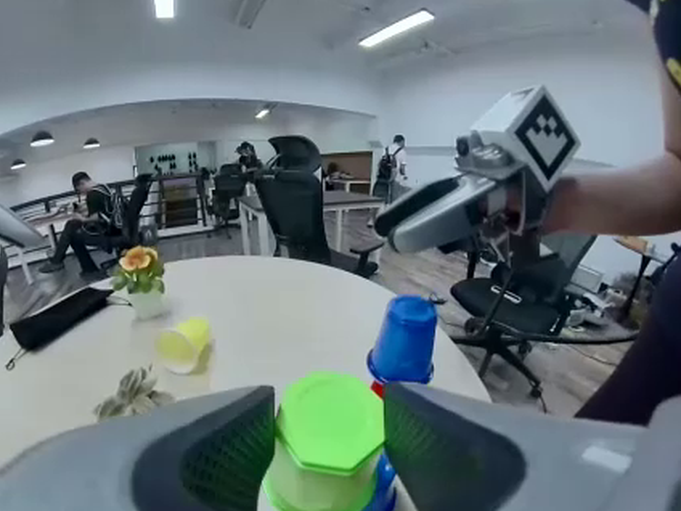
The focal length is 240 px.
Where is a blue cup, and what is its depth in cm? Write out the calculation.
Position in the image: (403, 351)
Edge pixels: (378, 337), (432, 343)
Size in pixels = √((432 - 378)² + (343 - 337)²) = 54 px
Actual size ≈ 5.1 cm
Depth = focal length × actual size / size in pixels = 240 × 5.1 / 54 = 22.7 cm
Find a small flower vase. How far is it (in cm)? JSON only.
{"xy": [150, 304], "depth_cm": 41.6}
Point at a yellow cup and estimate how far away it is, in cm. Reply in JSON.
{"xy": [182, 344], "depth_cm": 30.8}
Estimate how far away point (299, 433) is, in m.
0.10
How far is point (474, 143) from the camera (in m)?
0.20
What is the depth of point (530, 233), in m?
0.19
